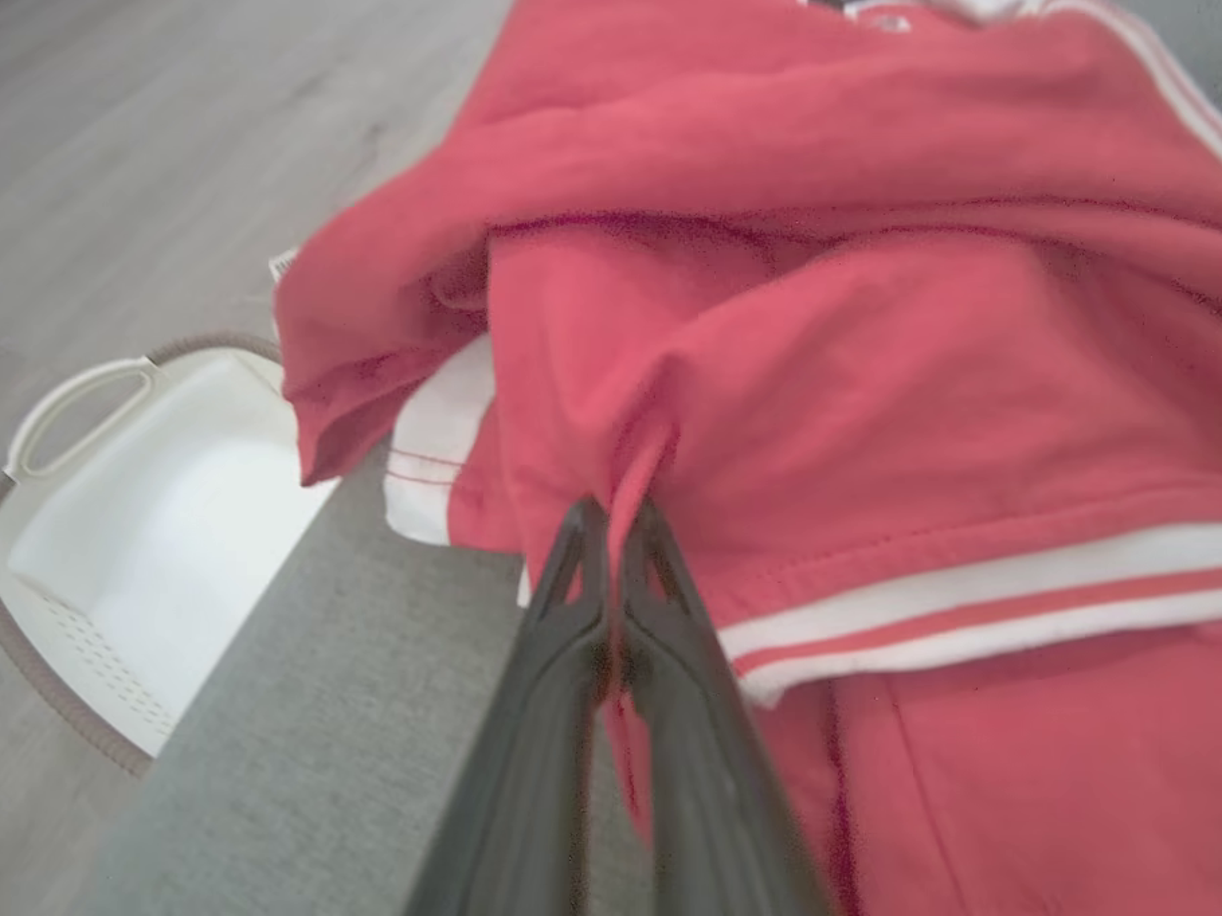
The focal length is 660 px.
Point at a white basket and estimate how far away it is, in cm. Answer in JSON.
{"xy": [143, 512], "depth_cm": 48.7}
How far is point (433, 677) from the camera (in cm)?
13.8
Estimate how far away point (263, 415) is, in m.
0.504
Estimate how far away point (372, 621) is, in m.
0.146
